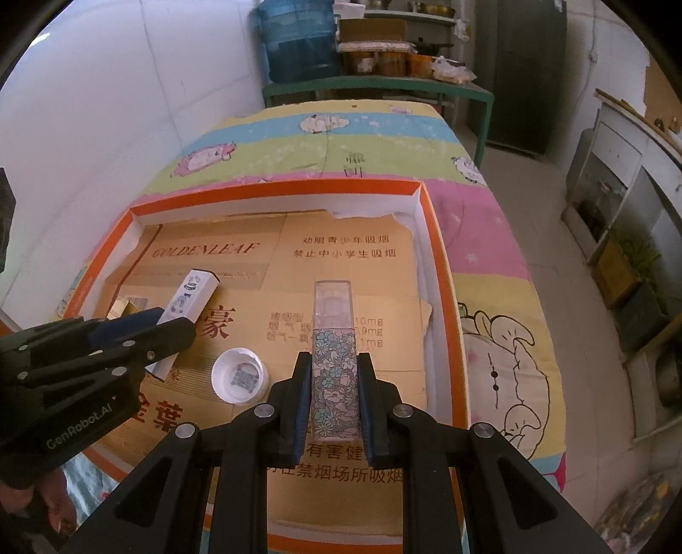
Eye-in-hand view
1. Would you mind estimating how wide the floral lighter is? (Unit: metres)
0.019 meters
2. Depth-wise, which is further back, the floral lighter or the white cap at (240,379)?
The white cap
